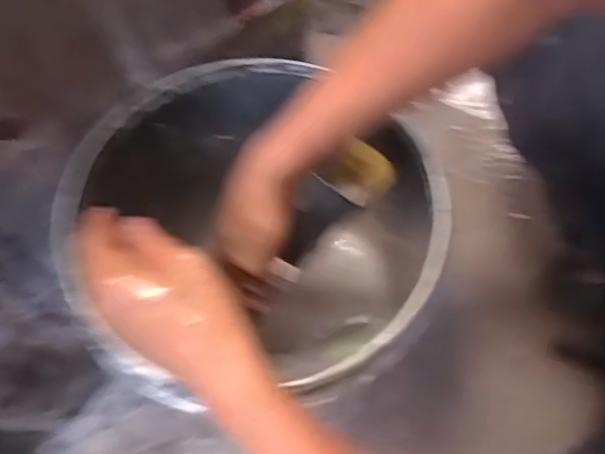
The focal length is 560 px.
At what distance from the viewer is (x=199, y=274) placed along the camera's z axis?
363 mm

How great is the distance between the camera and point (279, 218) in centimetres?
43.4

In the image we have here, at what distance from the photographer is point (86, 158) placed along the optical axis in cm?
48.1

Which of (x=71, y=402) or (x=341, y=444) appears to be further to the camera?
(x=71, y=402)

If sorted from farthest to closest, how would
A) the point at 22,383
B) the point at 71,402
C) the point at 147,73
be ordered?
the point at 71,402 → the point at 22,383 → the point at 147,73

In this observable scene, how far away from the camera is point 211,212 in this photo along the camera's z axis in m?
0.625

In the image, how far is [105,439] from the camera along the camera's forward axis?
2.302 ft

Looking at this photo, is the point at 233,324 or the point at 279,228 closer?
the point at 233,324

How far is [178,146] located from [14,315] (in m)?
0.217

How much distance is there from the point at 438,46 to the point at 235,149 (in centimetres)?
28.6

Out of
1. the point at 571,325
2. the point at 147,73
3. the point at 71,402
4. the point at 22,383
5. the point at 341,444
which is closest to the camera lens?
the point at 341,444

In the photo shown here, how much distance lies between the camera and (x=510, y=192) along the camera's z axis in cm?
85.1

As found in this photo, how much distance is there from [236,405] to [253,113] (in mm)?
326

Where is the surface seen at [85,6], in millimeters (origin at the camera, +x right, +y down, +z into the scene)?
(-164, -167, 429)

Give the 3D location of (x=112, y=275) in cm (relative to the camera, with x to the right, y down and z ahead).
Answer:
(-11.7, 3.0, 34.9)

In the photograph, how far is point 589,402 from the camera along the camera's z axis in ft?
2.280

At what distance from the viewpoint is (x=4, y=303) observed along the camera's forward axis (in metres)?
0.500

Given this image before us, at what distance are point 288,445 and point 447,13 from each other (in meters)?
0.281

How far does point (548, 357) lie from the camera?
0.729m

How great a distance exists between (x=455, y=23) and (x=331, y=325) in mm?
397

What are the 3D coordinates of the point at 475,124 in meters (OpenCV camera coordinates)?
(0.277, -0.164, 0.883)

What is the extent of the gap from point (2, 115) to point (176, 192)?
19.7 centimetres

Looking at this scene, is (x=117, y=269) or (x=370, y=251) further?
(x=370, y=251)
